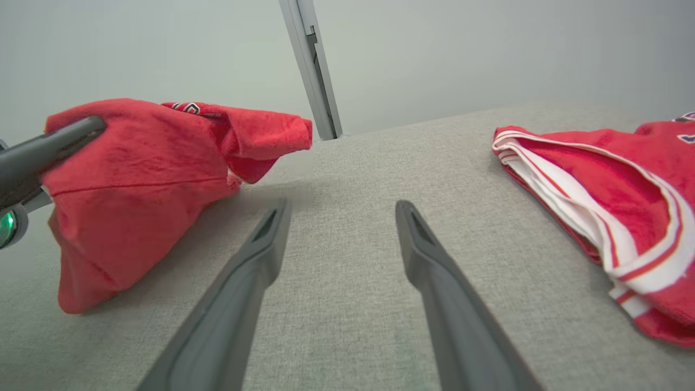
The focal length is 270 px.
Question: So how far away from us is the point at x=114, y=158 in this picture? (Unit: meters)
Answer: About 0.159 meters

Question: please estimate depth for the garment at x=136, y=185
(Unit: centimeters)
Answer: About 16.7 centimeters

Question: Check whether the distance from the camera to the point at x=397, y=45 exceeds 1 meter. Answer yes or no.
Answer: No

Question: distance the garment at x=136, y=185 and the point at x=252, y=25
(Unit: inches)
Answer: About 21.5 inches

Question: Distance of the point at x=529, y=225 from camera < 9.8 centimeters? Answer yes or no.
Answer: No

